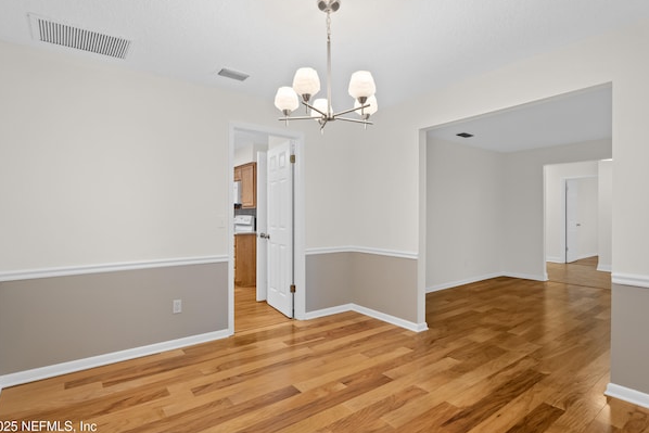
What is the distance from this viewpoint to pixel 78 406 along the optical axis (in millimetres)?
2271

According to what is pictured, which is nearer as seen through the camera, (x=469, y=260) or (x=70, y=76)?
(x=70, y=76)

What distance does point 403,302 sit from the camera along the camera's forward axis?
3856 millimetres

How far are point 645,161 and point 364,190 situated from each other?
268 cm

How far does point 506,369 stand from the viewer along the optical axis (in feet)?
9.12

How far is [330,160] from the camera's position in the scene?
14.2 feet

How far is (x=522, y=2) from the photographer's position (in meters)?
2.07

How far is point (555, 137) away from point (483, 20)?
13.7 ft

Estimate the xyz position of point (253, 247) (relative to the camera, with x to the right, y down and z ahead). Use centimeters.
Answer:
(-124, 55, 593)

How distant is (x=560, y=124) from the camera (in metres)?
4.67

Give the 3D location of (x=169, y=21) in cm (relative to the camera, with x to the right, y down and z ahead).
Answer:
(-104, -131, 228)

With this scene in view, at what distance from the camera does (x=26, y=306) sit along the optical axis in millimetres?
2601

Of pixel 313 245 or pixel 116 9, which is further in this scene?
pixel 313 245

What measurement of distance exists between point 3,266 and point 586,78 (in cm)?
451

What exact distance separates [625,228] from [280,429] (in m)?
2.64

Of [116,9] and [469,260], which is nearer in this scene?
[116,9]

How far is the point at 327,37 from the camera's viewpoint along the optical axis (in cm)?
242

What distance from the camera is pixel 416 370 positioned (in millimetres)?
2771

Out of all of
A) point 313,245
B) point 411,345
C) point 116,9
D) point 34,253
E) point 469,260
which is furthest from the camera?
point 469,260

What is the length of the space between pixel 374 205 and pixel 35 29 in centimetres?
344

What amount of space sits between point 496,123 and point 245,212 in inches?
185

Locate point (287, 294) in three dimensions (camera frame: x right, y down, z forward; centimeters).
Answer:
(-46, 97, 422)

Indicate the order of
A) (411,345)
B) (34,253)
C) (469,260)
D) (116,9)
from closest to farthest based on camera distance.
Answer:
(116,9), (34,253), (411,345), (469,260)
